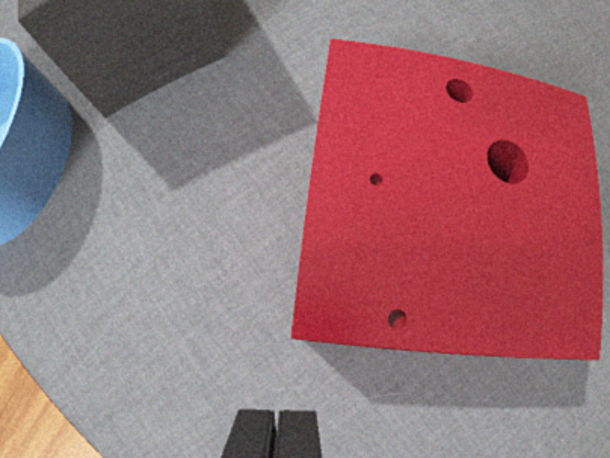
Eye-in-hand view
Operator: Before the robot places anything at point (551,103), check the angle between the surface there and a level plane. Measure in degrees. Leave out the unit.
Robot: 0
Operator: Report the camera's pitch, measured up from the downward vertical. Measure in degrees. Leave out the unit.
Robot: 14
